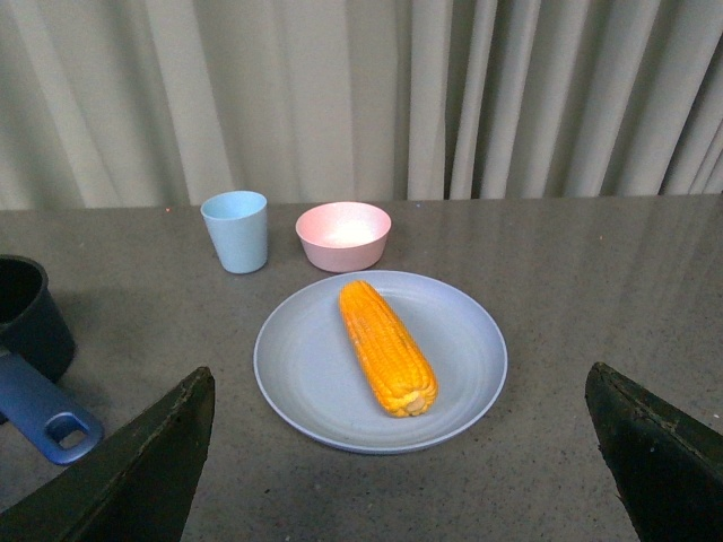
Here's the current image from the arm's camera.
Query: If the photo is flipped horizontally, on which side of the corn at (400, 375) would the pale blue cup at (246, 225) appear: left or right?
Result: right
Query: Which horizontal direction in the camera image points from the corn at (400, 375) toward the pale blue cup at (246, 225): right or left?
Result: left
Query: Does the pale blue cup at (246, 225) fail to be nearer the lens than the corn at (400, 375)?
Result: yes
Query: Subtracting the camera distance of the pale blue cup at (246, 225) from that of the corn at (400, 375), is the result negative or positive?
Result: negative
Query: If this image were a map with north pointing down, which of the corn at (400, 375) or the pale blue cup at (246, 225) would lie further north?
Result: the corn
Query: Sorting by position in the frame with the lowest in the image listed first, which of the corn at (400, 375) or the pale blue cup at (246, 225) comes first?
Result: the corn
